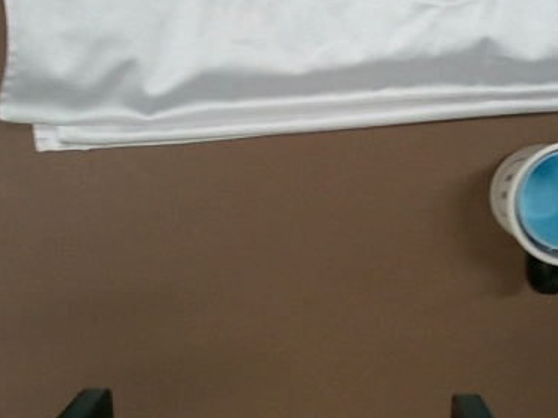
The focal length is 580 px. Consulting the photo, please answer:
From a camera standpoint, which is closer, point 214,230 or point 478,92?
point 478,92

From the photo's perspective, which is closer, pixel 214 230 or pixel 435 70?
pixel 435 70

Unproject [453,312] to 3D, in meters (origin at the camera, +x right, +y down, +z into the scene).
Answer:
(0.160, 0.095, 0.520)

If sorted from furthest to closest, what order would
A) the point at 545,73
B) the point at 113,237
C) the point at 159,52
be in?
the point at 113,237 → the point at 159,52 → the point at 545,73

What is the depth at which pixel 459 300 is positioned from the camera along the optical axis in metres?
0.52

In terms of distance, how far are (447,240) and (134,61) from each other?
328mm

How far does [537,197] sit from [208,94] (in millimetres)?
307

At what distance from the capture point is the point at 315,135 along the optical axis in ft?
1.71

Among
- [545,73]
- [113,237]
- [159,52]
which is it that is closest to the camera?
[545,73]

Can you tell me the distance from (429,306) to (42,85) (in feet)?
1.35

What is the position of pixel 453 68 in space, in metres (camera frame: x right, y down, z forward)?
(0.152, -0.122, 0.490)

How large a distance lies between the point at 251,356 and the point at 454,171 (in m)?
0.26

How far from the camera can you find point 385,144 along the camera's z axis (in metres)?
0.51

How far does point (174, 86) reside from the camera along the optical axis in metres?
0.53

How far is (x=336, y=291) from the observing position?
0.53 metres

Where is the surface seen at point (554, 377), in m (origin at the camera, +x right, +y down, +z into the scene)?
(0.253, 0.155, 0.513)

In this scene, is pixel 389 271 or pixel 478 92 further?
pixel 389 271

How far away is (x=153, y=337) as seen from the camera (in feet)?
1.86

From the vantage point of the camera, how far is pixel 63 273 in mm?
575

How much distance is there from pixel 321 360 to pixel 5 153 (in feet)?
1.19

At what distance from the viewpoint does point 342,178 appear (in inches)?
20.49

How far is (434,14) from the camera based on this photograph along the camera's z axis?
0.49m

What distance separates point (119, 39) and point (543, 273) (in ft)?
1.38
